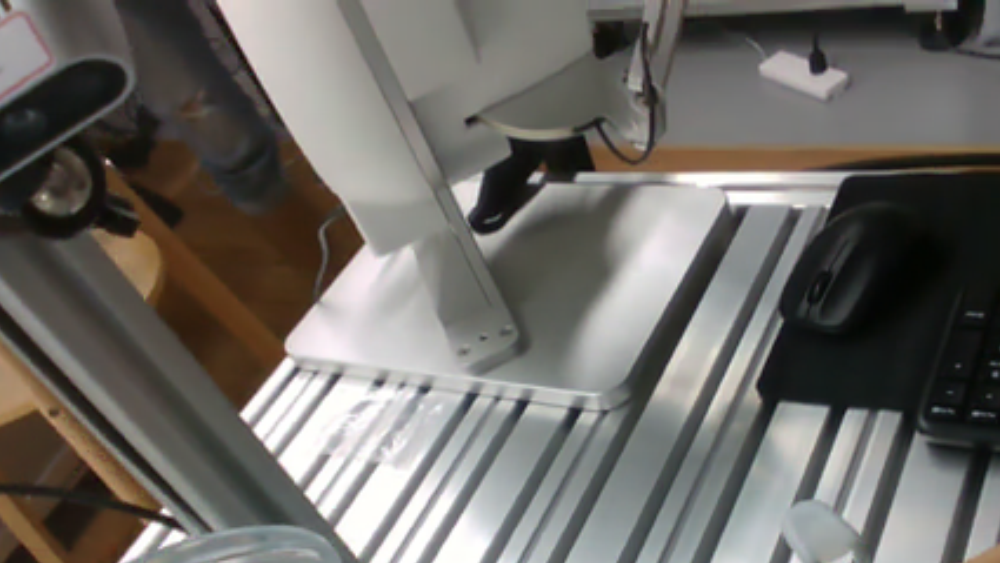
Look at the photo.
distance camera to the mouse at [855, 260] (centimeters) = 61.5
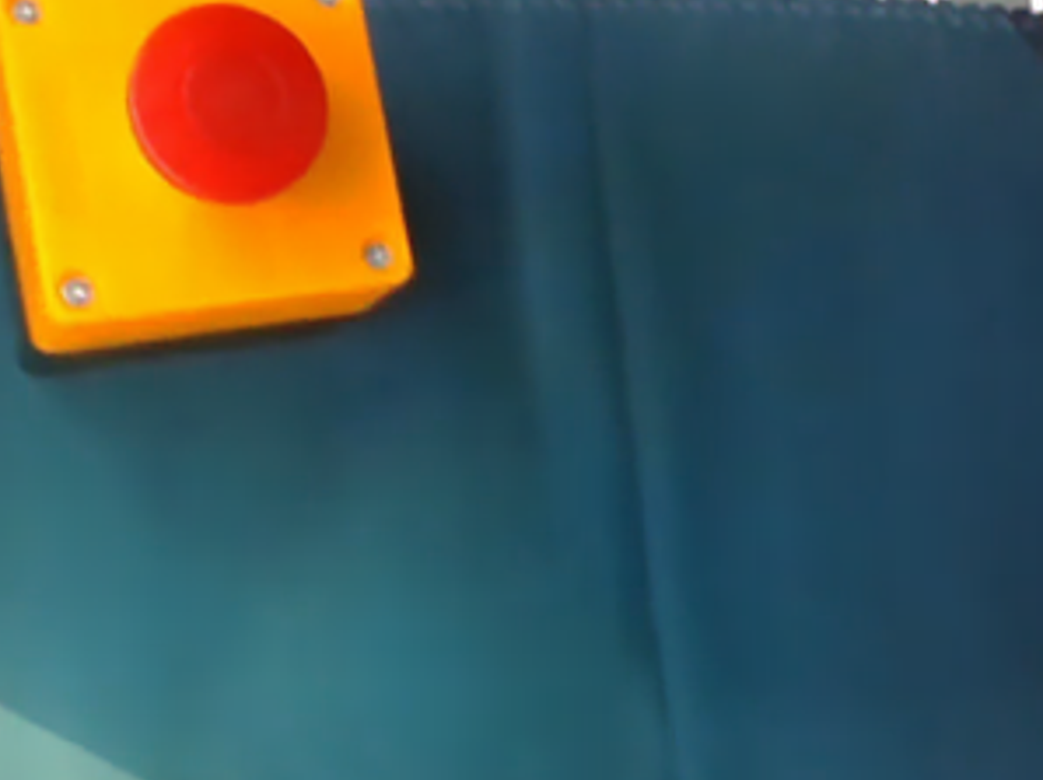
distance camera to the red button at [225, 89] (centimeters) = 30.5
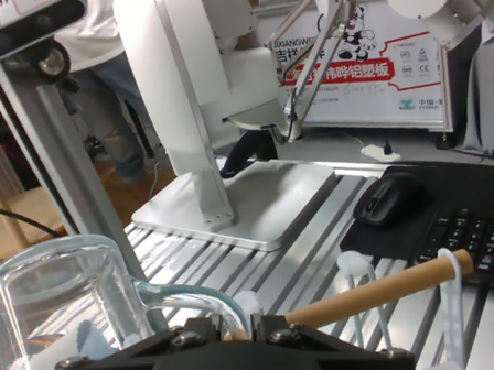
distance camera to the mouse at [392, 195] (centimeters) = 63.3
